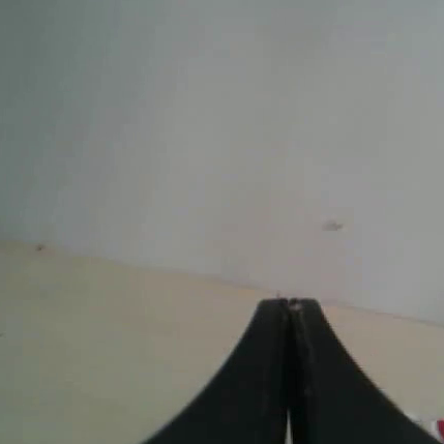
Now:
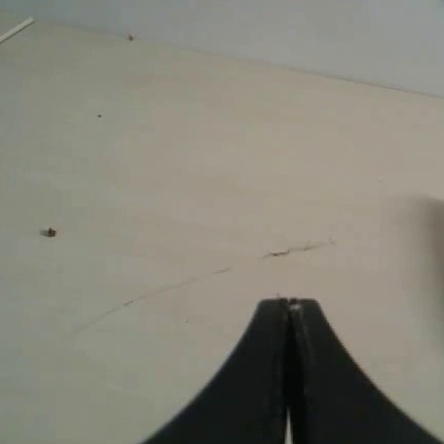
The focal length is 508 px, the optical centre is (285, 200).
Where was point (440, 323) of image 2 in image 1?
out of view
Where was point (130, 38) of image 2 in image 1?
[39, 248]
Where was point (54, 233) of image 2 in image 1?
out of view
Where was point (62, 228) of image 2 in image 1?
out of view
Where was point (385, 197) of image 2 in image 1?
hidden
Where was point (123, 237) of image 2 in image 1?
out of view
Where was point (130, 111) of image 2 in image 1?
[31, 332]
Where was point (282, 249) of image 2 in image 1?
out of view
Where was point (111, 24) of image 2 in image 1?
[22, 237]
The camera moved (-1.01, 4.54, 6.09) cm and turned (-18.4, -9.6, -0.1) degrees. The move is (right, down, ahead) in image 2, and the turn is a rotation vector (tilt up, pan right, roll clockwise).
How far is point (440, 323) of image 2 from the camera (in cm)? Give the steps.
Same point in image 1: out of view, so can't triangulate
Depth ≈ 34.9 cm
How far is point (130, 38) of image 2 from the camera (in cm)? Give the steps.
Same point in image 1: (39, 248)
Lens distortion: small
Corrected for the turn = (39, 248) rotated by (18.4, 9.6, 0.1) degrees = (134, 84)
Disparity in y = 84 − 38 = 46 px
Pixels from centre = 84 − 200 = -116 px
Depth = (focal length × move down − pixels from centre × move ahead) / disparity = (508 × 4.54 − (-116) × 6.09) / 46 = (2306.32 − (-706.44)) / 46 = 3012.76 / 46 = 65.5 cm
